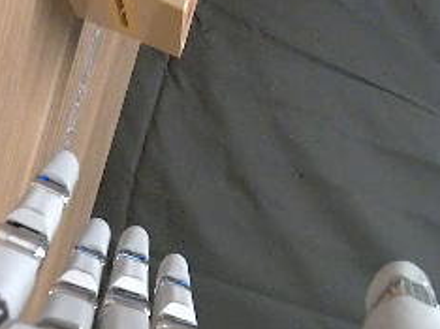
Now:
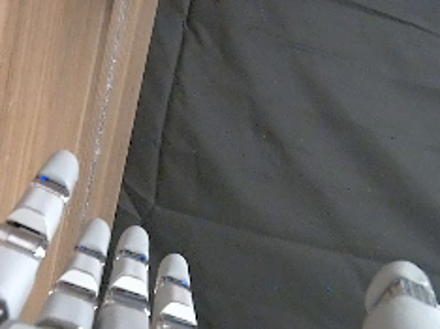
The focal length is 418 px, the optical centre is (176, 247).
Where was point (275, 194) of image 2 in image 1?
[246, 245]
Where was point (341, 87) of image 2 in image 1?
[317, 145]
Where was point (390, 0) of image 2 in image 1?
[368, 66]
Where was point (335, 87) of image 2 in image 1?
[311, 144]
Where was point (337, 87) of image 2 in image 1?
[313, 144]
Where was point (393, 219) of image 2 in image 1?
[364, 279]
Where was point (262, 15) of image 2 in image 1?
[243, 68]
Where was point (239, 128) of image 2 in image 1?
[214, 176]
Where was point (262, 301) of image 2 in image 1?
out of view
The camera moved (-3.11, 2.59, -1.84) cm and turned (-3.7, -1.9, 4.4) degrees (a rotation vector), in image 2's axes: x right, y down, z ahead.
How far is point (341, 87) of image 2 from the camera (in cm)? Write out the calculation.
Match in image 1: (317, 145)
Lens distortion: small, but non-square pixels can throw off triangulation
Depth ≈ 70.6 cm
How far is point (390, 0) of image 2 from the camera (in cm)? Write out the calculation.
Match in image 1: (368, 66)
Lens distortion: small, but non-square pixels can throw off triangulation
Depth ≈ 70.3 cm
